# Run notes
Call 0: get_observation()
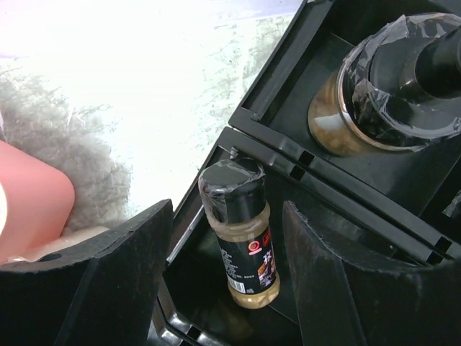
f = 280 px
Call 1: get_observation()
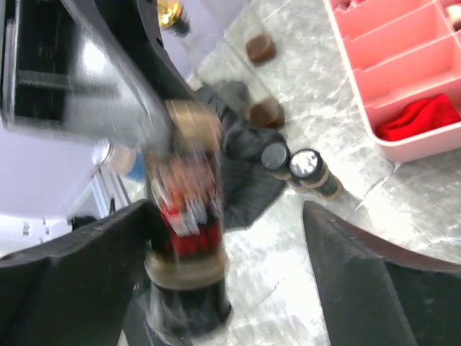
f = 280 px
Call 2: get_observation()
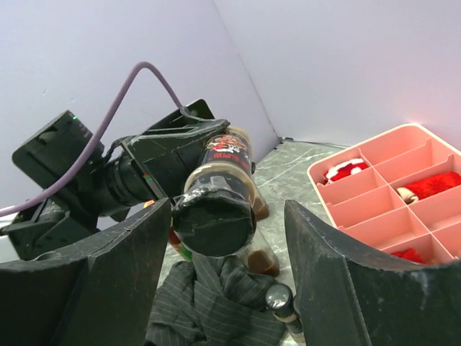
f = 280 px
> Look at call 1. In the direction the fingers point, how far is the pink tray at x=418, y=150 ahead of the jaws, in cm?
14.8 centimeters.
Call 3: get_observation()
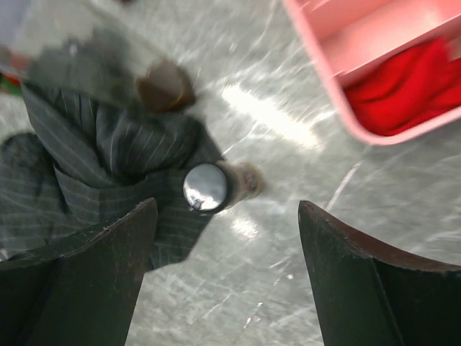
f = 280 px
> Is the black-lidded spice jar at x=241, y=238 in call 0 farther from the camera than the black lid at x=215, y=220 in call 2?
Yes.
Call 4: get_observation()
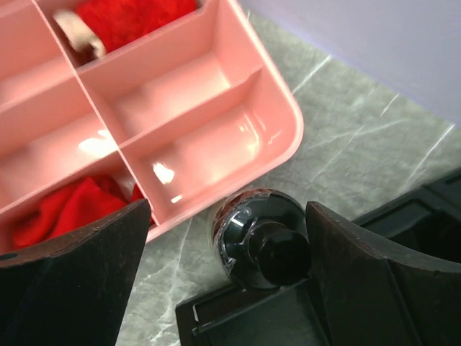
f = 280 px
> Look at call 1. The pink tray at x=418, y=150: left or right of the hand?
Right.
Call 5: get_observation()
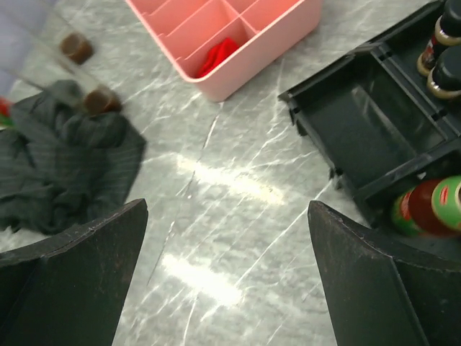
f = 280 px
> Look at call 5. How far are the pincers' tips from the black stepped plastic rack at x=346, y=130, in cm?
29.9 centimeters.
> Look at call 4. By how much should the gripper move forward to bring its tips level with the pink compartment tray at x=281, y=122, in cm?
8.0 centimeters.
